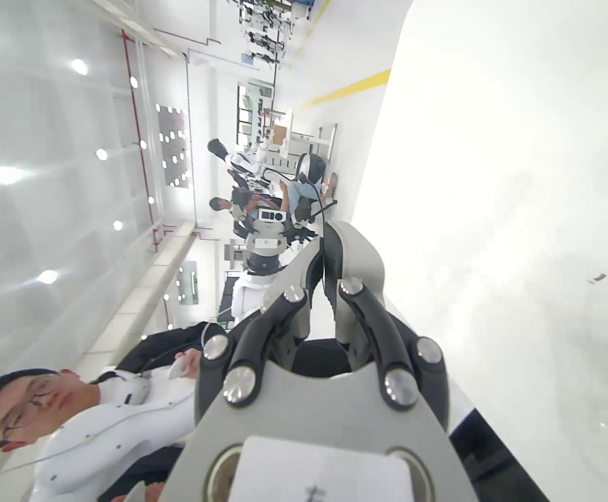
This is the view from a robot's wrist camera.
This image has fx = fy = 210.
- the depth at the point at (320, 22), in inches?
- Somewhere near 138.3 inches.
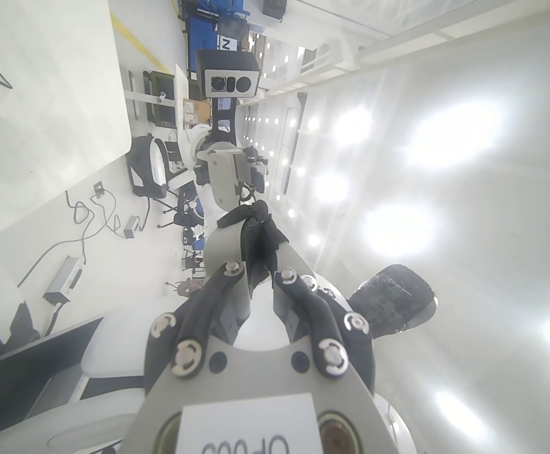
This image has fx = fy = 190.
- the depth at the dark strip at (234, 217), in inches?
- Somewhere near 4.9 inches.
